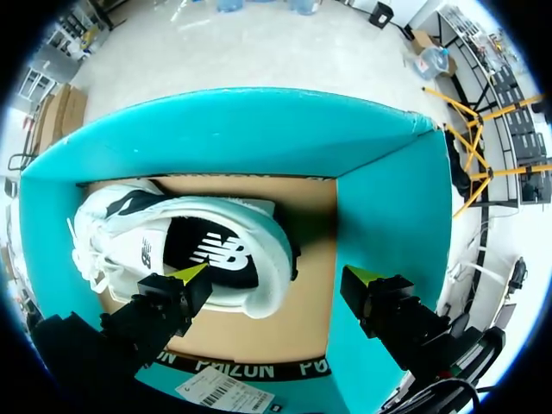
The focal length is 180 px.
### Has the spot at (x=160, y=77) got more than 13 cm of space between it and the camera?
yes

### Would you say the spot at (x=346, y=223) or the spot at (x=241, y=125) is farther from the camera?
the spot at (x=346, y=223)

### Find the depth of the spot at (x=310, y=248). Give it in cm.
20.2 cm

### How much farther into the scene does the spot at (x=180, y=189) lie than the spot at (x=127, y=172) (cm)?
5.3 cm

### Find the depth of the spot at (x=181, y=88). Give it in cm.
19.8 cm

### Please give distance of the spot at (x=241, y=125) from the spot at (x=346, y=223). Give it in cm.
14.6 cm

